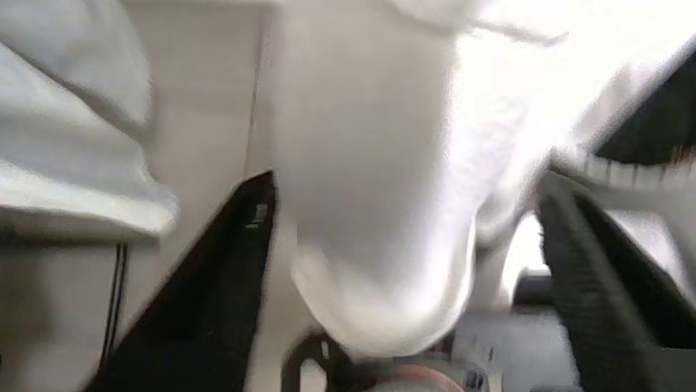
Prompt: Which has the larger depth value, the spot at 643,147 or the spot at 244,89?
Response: Given the spot at 643,147 and the spot at 244,89, the farther one from the lens is the spot at 244,89.

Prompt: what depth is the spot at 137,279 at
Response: The distance between the camera and the spot at 137,279 comes out to 45.5 inches.

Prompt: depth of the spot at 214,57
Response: In camera coordinates, the spot at 214,57 has a depth of 48.9 inches.

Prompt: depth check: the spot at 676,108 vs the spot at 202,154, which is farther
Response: Of the spot at 676,108 and the spot at 202,154, the camera is farther from the spot at 202,154.

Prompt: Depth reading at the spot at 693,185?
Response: The spot at 693,185 has a depth from the camera of 44.3 inches.

